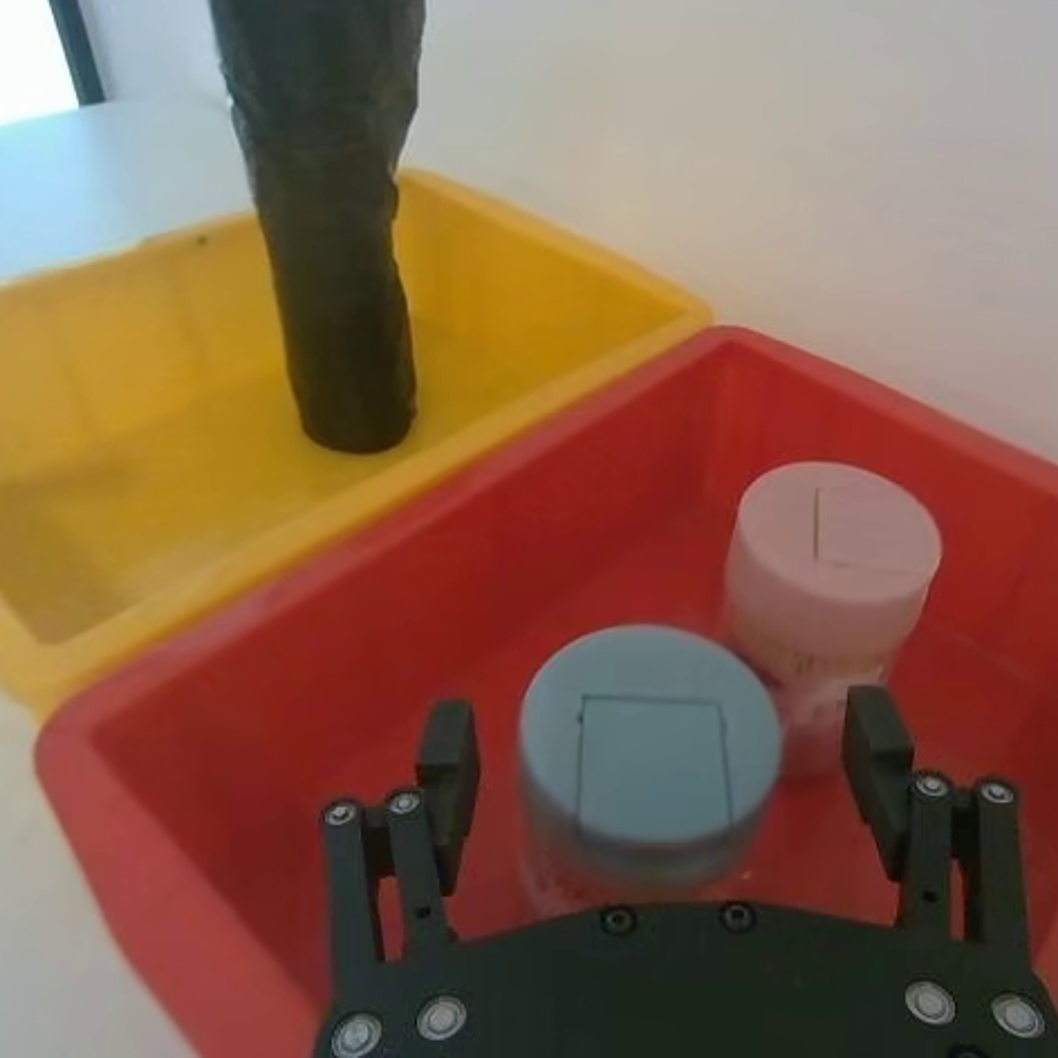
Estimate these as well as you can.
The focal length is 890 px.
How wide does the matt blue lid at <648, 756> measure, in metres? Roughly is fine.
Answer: I'd say 0.05m.
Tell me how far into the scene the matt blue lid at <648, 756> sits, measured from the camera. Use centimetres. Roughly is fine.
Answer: 16cm.
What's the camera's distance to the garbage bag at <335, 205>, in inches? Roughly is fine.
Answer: 11in from the camera.
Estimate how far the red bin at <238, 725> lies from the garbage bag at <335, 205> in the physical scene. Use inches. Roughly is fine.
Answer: Approximately 6in.
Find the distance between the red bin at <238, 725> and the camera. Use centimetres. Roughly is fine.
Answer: 21cm or so.
